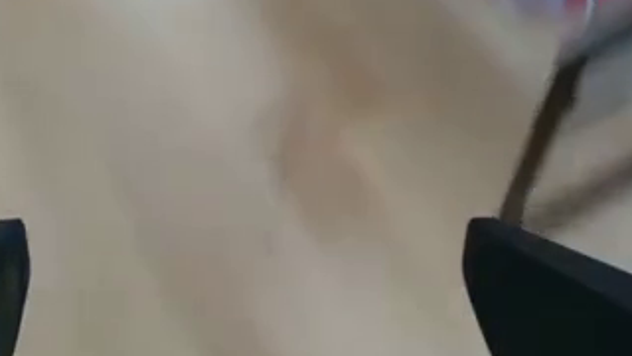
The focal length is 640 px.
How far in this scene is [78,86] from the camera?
0.448 m

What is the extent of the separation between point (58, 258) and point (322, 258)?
16.5 centimetres

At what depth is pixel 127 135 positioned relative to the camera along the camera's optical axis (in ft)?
1.398

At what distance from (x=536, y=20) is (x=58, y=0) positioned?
375mm

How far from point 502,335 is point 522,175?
197 millimetres

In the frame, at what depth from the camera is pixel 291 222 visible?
39.2 centimetres

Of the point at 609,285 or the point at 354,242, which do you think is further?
the point at 354,242

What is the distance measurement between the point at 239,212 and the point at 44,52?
0.210 metres

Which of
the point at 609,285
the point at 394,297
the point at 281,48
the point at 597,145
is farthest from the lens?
the point at 281,48

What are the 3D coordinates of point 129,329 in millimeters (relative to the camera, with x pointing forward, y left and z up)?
(369, 109, -89)

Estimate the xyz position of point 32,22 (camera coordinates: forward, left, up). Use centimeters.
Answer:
(47.8, 22.6, 12.4)

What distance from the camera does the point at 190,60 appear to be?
45.0 cm

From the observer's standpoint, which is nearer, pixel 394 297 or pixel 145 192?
pixel 394 297

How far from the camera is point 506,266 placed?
4.11 inches

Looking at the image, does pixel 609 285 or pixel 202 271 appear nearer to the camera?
pixel 609 285

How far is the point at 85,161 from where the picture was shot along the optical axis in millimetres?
420

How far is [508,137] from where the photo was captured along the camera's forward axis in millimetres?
408

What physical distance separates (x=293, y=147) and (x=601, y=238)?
175 millimetres

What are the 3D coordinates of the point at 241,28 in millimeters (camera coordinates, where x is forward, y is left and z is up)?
(459, 54, 108)

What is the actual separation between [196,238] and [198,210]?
0.018 m

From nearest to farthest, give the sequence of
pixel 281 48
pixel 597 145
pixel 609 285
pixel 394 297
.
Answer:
1. pixel 609 285
2. pixel 394 297
3. pixel 597 145
4. pixel 281 48

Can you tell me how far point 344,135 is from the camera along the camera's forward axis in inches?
16.37

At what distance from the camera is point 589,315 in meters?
0.089
